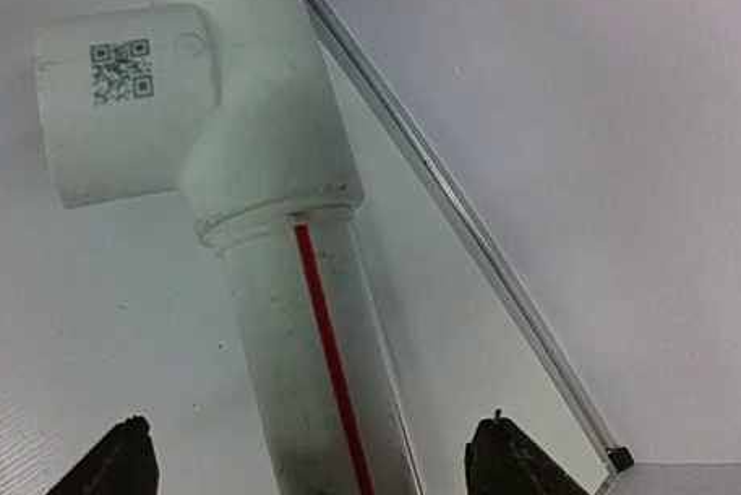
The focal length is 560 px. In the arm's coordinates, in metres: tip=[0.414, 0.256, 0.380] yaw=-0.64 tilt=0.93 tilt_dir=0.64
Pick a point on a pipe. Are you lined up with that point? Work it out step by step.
Pipe: pixel (304, 301)
Going straight down, the gripper lands at: (323, 450)
Gap right in the picture ≈ -0.008 m
Gap up in the picture ≈ 0.027 m
Picture right, in the arm's axes = (cos(yaw), sin(yaw)) = (cos(-0.64), sin(-0.64)) = (0.802, -0.597)
Picture up, in the arm's axes = (-sin(yaw), cos(yaw)) = (0.597, 0.802)
Move = gap right · picture right + gap up · picture up = -0.008 · (0.802, -0.597) + 0.027 · (0.597, 0.802) = (0.010, 0.026) m
Target = tip + move = (0.414, 0.256) + (0.010, 0.026) = (0.424, 0.282) m
Distance to move = √(0.010² + 0.026²) = 0.028 m
Lined up (within 0.02 m)? 0.028 ≥ 0.02, so no
